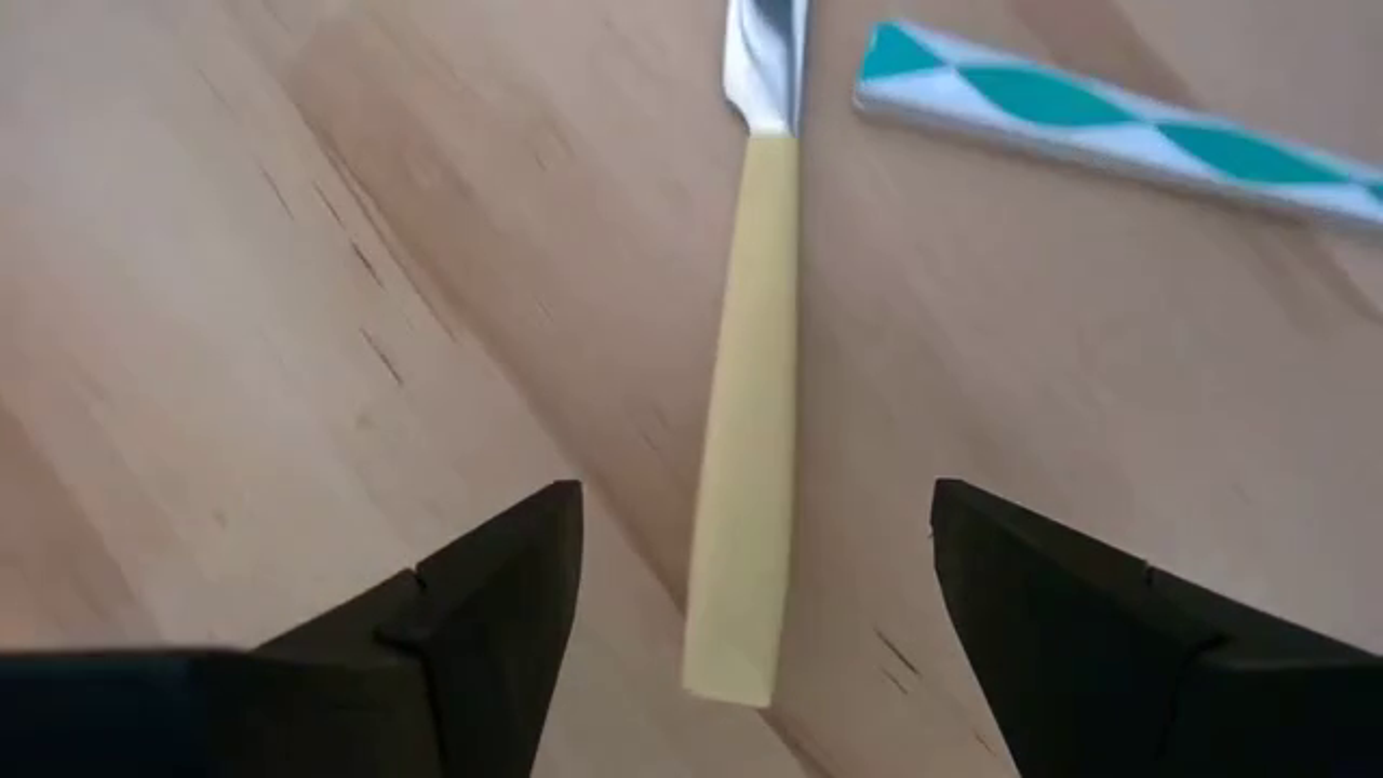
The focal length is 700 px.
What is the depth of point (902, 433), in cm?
14.0
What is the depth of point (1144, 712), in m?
0.062
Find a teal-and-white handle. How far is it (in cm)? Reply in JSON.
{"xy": [1124, 130], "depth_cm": 12.3}
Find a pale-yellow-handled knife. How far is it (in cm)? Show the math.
Location: (744, 433)
Endpoints: (718, 350), (798, 355)
Size in pixels = √((798 - 718)² + (355 - 350)²) = 80 px
Real size ≈ 1.6 cm
Distance from the camera = focal length × real size / size in pixels = 700 × 1.6 / 80 = 14.0 cm
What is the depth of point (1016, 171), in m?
0.133
